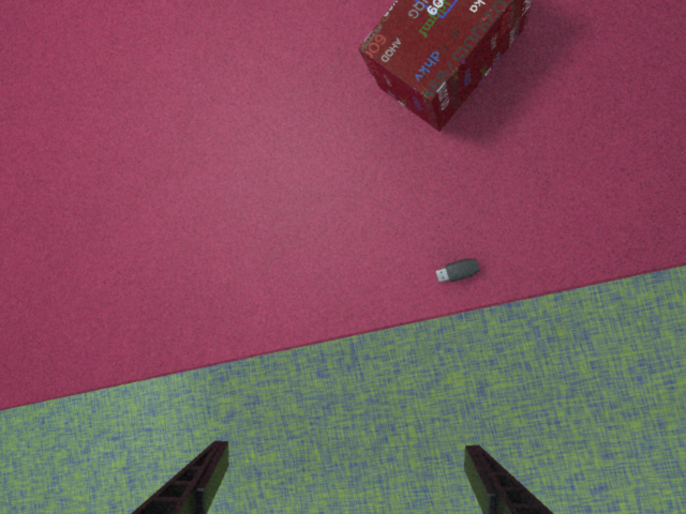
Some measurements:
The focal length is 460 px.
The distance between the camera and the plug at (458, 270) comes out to 300 mm.
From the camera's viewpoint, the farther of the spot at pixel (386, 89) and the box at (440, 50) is the spot at pixel (386, 89).
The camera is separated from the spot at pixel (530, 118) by 301 mm.
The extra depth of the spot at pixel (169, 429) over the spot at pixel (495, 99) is 746 mm.
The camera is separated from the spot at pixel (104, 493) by 1094 mm.
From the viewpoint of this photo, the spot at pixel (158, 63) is 390 mm away.
